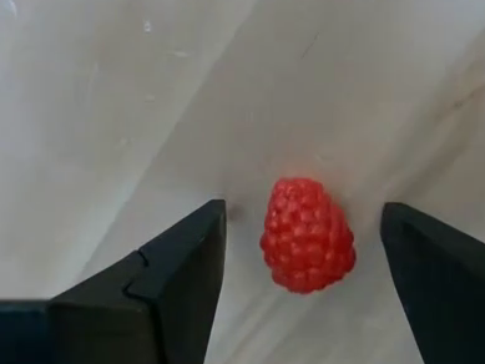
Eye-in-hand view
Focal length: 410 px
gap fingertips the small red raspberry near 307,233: 12 millimeters
